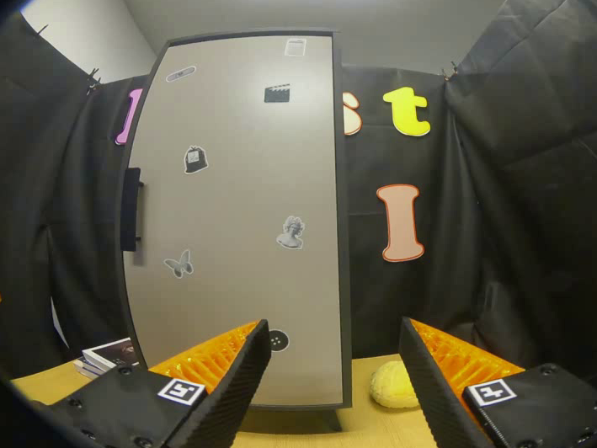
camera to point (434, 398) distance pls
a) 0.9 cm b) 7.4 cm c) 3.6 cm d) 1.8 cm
b
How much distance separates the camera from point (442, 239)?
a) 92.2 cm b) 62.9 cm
a
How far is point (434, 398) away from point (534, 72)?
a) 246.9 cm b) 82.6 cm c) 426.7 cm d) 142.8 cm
b
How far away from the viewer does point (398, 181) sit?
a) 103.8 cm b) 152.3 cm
a
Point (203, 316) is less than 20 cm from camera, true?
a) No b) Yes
a
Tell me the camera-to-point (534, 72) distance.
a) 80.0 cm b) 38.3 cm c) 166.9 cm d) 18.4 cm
b
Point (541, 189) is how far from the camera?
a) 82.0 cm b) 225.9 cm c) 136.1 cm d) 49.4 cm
d
